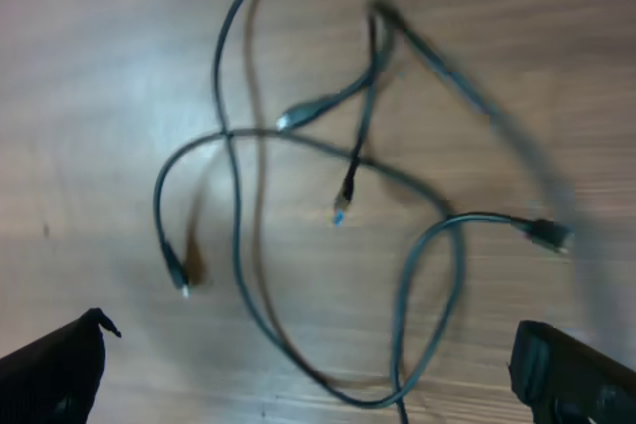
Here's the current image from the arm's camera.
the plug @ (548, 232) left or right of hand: right
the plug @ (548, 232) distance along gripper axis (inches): 7
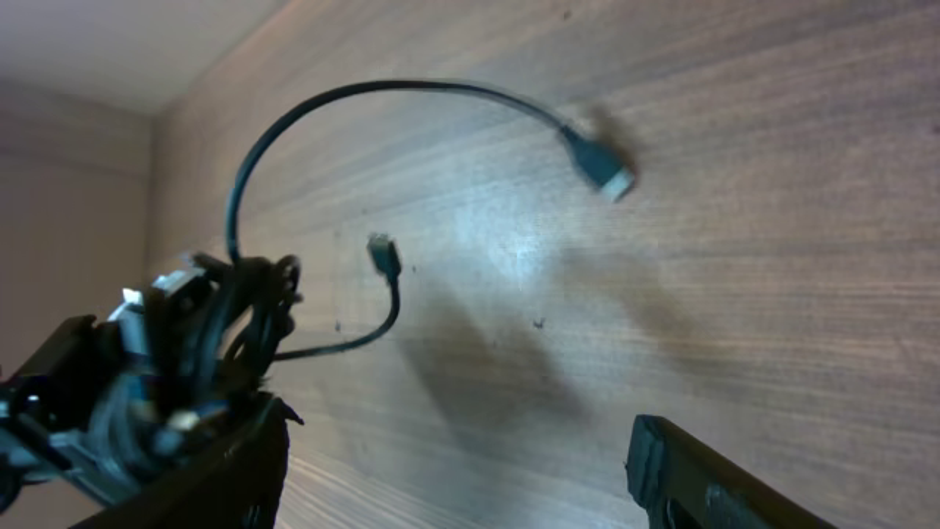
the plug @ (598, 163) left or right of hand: right
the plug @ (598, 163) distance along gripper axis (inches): 8
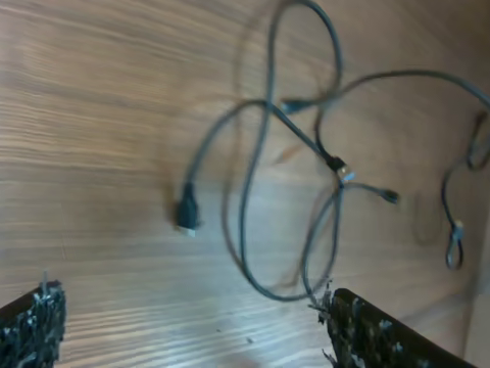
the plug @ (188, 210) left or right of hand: left
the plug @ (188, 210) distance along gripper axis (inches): 8
